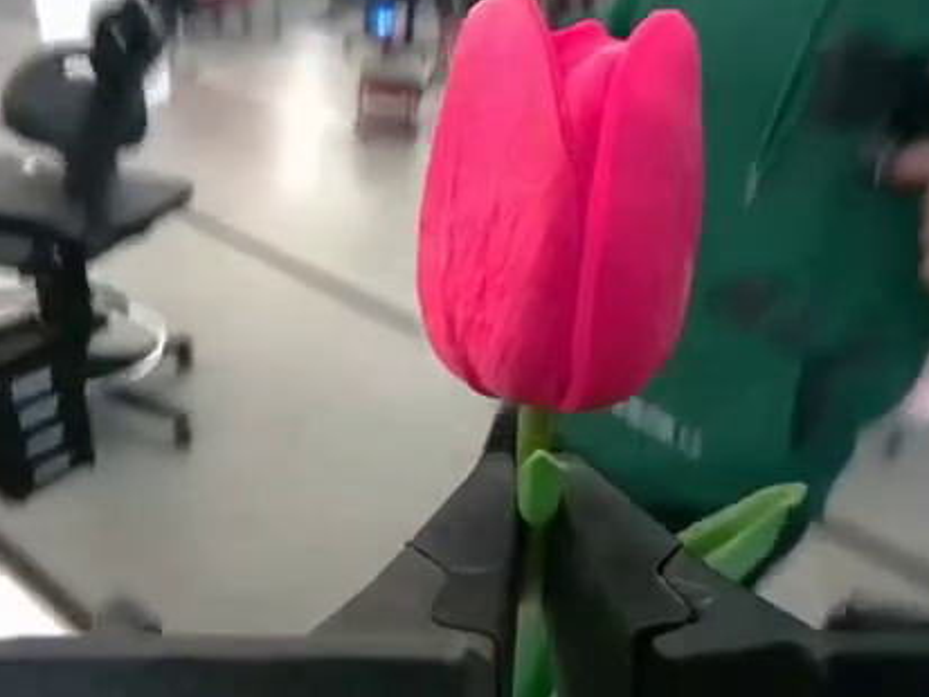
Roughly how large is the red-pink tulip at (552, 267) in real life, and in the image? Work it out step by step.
Physical span ≈ 4.6 cm
Endpoints: (533, 405), (588, 24)
Apparent span = √((588 - 533)² + (405 - 24)²) = 385 px
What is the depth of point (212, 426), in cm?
218.3
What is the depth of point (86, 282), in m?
0.874
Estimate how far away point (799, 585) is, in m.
1.965
